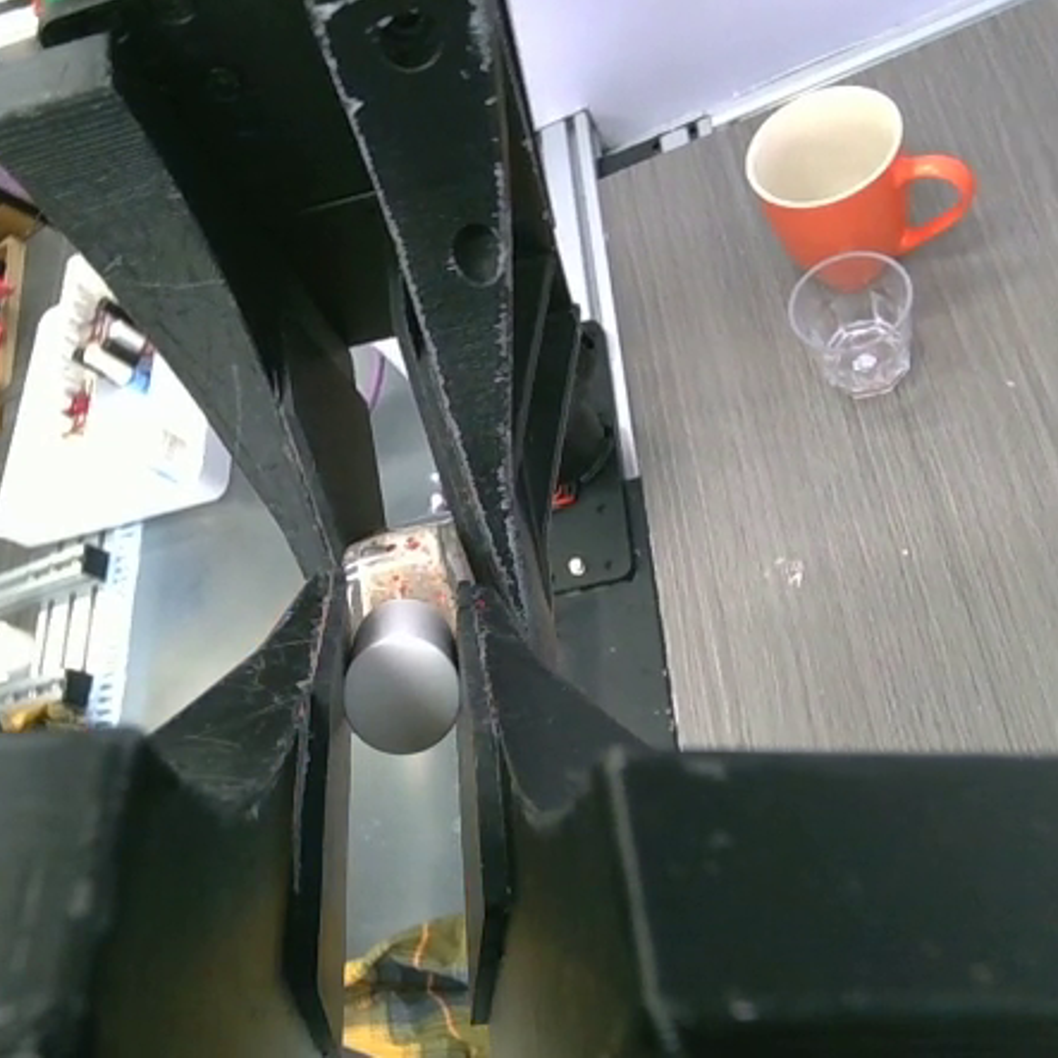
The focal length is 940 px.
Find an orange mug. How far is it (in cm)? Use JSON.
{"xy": [827, 173], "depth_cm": 55.1}
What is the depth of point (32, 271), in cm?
283.0
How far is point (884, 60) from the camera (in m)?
0.65
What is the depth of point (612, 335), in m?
0.67
